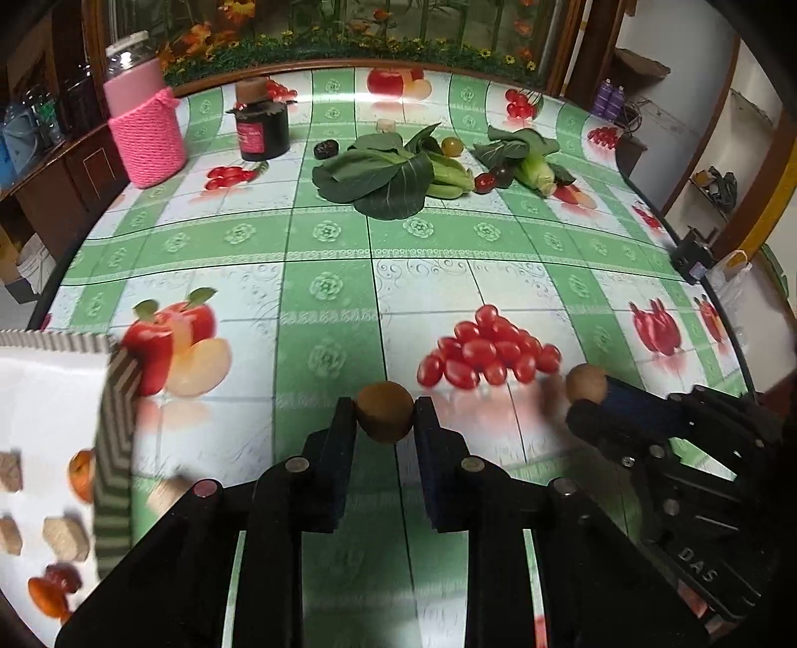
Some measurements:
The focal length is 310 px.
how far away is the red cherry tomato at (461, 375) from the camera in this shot roughly 16.1 centimeters
